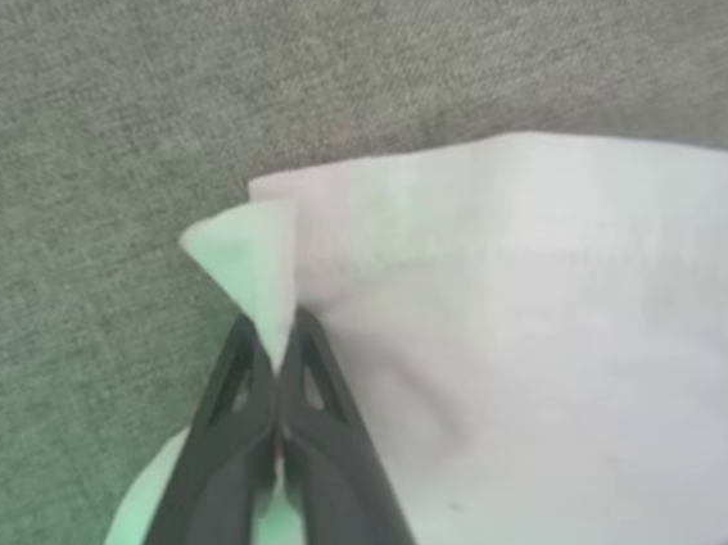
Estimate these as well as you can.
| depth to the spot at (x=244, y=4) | 101 mm |
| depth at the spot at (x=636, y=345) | 115 mm |
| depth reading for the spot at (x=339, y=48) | 105 mm |
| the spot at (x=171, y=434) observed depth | 105 mm |
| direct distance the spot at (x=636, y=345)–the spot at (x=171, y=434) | 80 mm |
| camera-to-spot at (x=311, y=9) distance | 104 mm |
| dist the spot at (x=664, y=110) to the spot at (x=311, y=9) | 67 mm |
